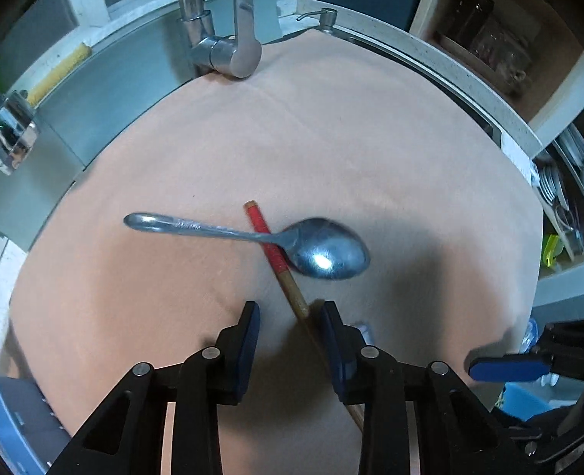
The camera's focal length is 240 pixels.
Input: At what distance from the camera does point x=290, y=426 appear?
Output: 100 mm.
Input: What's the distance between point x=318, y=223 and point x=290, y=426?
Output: 117 mm.
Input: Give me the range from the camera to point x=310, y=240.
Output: 123 mm.
